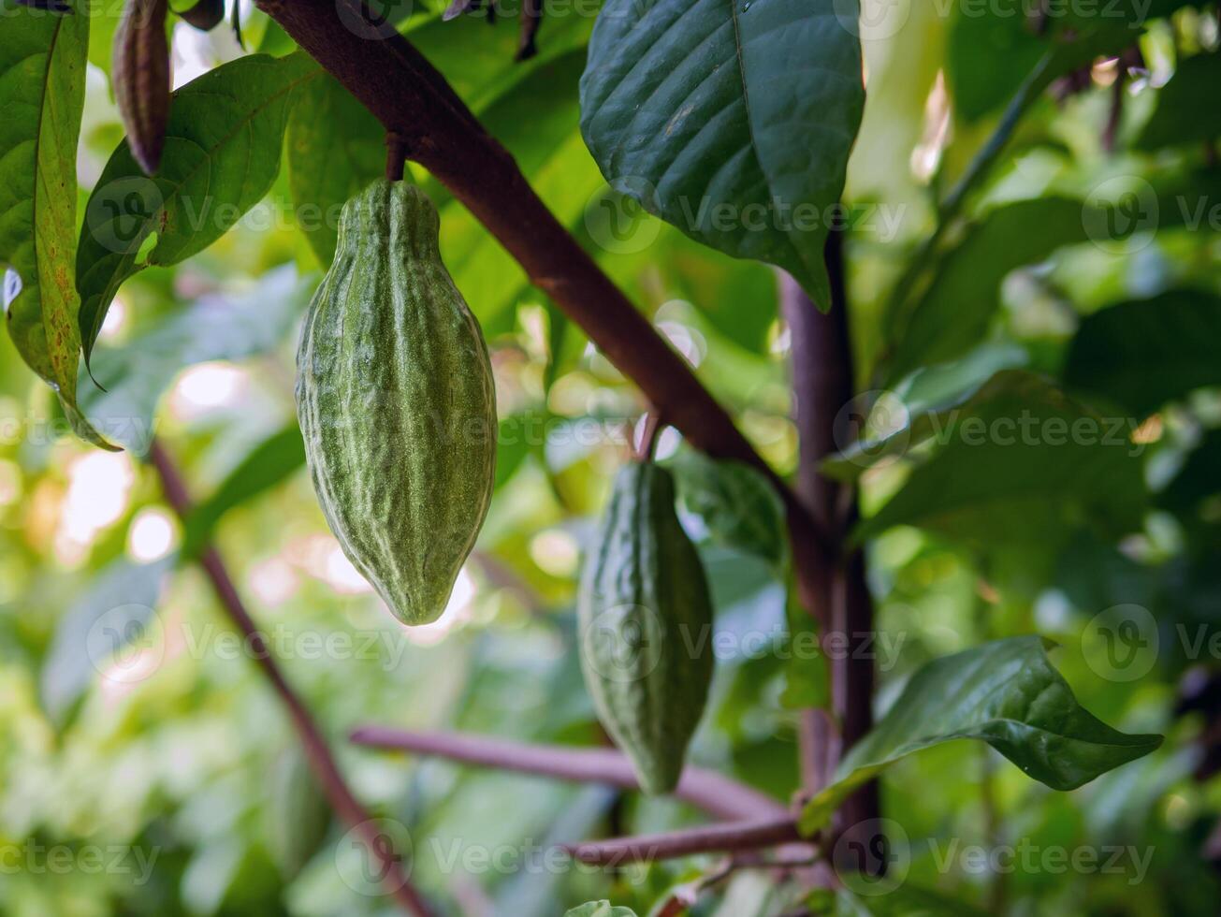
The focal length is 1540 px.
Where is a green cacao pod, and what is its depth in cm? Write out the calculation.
Position in the image: (396, 403)
Endpoints: (381, 180), (417, 623)
Size in the image = sqrt((417 - 381)^2 + (623 - 180)^2) = 444 px
Physical size: about 14.9 cm
Depth = focal length * physical size / size in the image = 1540 * 14.9 / 444 = 51.7 cm
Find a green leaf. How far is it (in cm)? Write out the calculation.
Position in the image: (994, 717)
Endpoints: (845, 756), (1160, 736)
Size in the image = sqrt((1160 - 845)^2 + (756 - 736)^2) = 316 px
Physical size: about 11.9 cm
Depth = focal length * physical size / size in the image = 1540 * 11.9 / 316 = 58.0 cm
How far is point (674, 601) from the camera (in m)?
0.643
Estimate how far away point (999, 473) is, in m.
0.777
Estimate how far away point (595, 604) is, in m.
0.656
